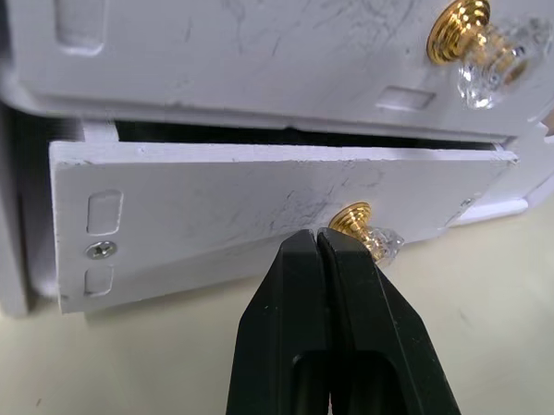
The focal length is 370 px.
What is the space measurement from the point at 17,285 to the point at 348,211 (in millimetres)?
88

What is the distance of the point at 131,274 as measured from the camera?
0.289 feet

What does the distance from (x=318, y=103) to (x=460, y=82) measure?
0.040m

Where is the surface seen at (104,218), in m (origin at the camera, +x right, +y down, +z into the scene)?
(-0.033, 0.002, 0.070)

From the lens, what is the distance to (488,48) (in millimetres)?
75

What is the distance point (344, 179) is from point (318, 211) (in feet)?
0.040

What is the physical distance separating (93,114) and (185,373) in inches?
2.98

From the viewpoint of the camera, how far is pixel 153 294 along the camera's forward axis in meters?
0.104

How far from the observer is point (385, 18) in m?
0.068

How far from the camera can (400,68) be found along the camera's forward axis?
80 millimetres

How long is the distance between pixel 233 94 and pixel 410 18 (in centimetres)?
3.8

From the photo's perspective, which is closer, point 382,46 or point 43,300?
point 382,46

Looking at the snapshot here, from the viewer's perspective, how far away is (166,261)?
3.51 inches

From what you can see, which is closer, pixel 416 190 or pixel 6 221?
pixel 6 221

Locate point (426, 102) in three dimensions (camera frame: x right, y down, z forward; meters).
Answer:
(0.038, -0.027, 0.092)

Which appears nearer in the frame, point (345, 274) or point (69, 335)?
point (345, 274)

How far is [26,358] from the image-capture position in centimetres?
9.4

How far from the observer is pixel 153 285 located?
0.096 metres

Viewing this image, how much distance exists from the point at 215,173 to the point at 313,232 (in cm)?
4.5

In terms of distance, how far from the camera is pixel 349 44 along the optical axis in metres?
0.069

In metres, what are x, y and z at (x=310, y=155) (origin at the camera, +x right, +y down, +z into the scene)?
(0.008, -0.012, 0.082)
